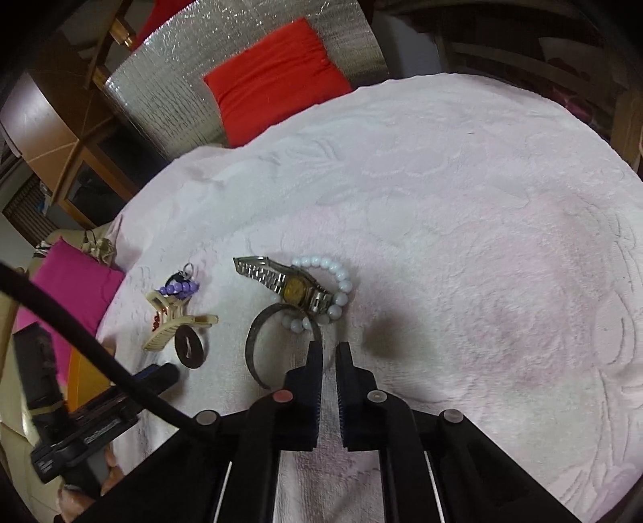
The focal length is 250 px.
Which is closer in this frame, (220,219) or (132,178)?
(220,219)

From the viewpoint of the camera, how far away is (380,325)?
148 mm

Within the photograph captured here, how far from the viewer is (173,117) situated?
689 mm

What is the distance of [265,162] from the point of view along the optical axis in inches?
13.95

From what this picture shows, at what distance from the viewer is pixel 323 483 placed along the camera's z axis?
10.9 cm

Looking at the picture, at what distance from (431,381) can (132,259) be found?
2.521 feet

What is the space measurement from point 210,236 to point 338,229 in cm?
19.2

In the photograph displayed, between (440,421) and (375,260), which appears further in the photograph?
(375,260)

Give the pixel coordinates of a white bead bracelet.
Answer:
[342, 278]

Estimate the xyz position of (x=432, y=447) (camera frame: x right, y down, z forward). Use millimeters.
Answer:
(35, 53, 62)

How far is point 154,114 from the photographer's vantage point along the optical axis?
25.28 inches

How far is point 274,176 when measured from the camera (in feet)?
1.008

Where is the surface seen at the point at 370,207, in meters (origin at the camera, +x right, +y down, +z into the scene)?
(0.037, -0.063, 0.197)

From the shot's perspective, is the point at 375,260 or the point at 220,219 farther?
the point at 220,219

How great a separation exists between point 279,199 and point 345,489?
0.879 ft

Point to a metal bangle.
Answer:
(251, 342)

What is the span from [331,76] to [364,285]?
697 mm

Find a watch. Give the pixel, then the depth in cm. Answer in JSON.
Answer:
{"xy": [295, 287], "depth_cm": 17.9}

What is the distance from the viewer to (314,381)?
88 mm

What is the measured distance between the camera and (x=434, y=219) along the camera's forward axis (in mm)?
169
